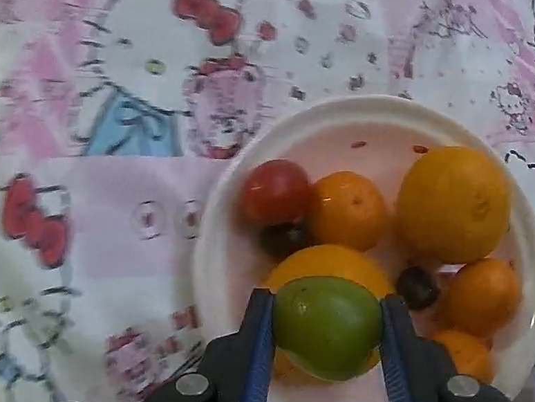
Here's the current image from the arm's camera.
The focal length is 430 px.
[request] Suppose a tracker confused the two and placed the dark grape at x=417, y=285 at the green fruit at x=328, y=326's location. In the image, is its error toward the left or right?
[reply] left
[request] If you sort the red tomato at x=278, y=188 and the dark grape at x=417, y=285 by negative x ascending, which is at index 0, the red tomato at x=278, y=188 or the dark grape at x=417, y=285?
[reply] the dark grape
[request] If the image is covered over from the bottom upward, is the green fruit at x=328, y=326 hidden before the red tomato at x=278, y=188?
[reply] yes
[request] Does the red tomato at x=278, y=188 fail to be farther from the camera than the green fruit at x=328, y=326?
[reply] no
